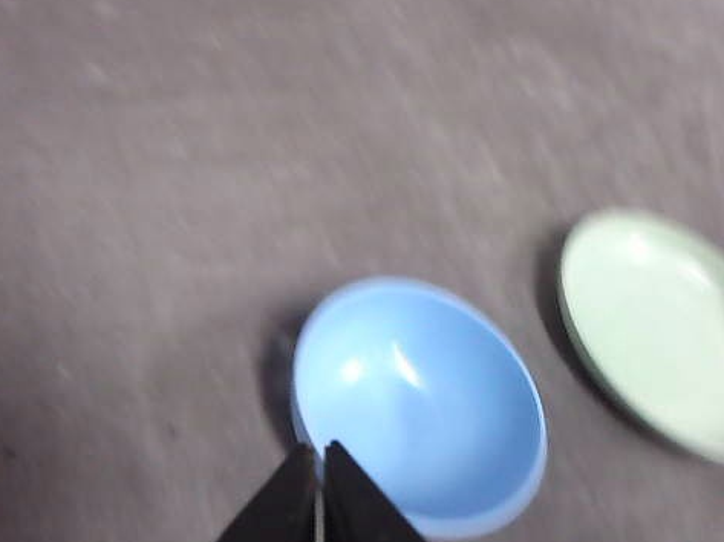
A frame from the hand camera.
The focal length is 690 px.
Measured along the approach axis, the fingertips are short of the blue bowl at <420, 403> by 9.7in.
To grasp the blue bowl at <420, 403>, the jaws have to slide right.
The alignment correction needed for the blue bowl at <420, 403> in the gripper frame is 2.2in to the right and 4.9in down.
